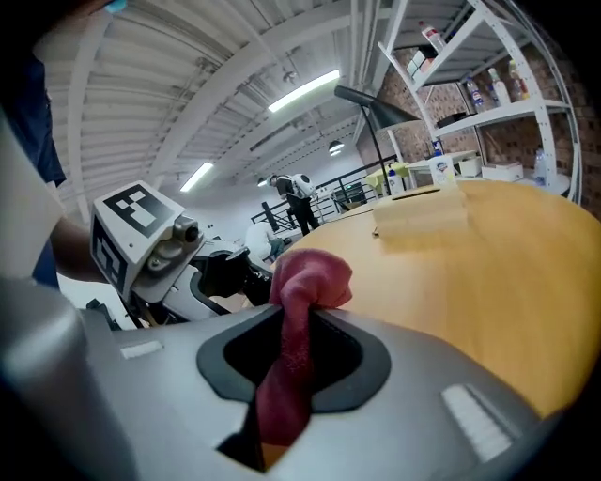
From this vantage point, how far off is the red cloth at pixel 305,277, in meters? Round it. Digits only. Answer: 0.10
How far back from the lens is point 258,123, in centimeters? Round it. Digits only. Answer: 273
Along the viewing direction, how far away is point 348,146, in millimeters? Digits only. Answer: 4595
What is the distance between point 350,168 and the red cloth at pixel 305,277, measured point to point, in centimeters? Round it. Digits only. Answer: 539
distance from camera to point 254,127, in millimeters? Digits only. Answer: 2791
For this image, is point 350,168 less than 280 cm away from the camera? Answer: Nope
